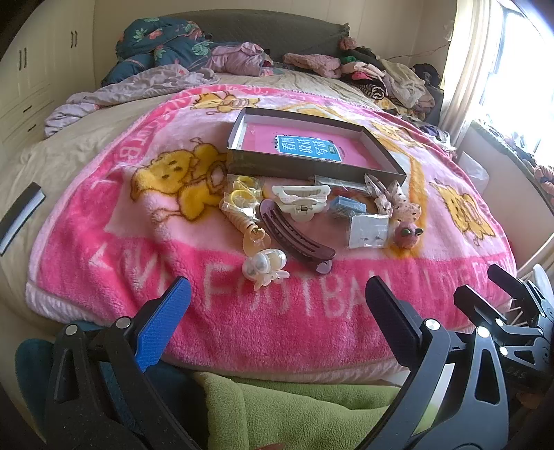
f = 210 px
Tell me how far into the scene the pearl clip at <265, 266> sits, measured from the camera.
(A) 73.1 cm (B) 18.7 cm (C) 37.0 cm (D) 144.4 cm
B

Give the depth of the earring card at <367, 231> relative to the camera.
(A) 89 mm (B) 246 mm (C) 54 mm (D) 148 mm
B

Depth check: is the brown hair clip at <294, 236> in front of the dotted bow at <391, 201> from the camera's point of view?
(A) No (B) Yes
B

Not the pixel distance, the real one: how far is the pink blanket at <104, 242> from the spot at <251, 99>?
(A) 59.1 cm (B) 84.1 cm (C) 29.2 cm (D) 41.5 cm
A

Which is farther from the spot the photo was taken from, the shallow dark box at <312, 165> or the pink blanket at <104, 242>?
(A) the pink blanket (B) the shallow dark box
B

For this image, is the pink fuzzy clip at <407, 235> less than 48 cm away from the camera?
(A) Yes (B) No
A

